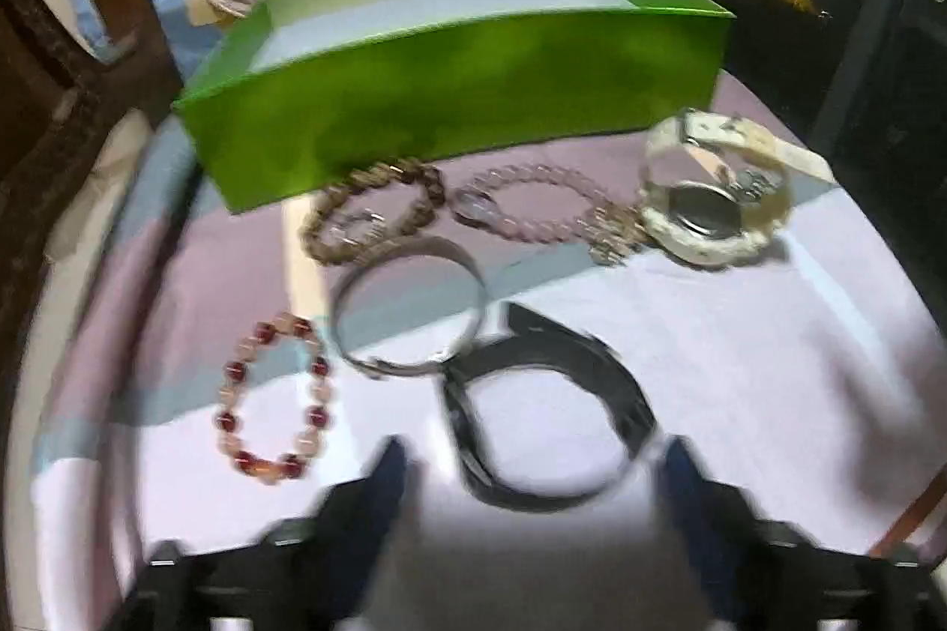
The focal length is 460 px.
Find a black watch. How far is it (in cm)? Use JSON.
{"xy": [539, 342], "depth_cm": 14.7}
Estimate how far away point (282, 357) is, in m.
0.153
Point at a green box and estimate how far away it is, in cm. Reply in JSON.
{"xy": [460, 85], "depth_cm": 18.4}
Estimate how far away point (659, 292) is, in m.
0.173
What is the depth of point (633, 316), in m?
0.166
